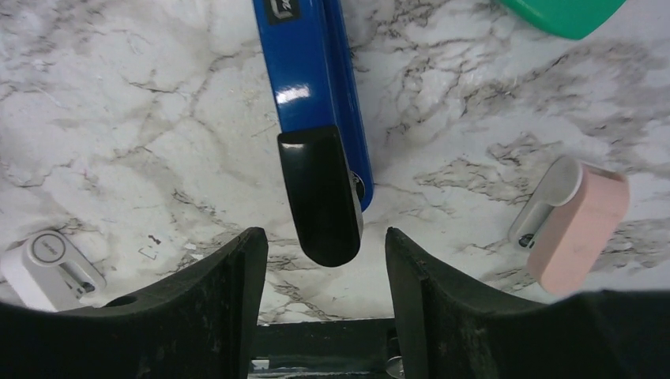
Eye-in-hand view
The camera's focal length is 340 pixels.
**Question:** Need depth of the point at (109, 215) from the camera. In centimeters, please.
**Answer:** Somewhere near 23.5 cm.

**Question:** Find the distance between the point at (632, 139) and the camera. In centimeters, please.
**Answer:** It's 17.2 cm away.

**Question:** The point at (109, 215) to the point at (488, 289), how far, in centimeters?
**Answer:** Approximately 24.7 cm.

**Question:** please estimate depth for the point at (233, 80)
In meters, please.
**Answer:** The camera is 0.179 m from the point at (233, 80).

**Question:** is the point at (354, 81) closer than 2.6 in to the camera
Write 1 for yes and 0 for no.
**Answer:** 0

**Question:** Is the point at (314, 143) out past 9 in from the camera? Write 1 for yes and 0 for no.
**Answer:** 0

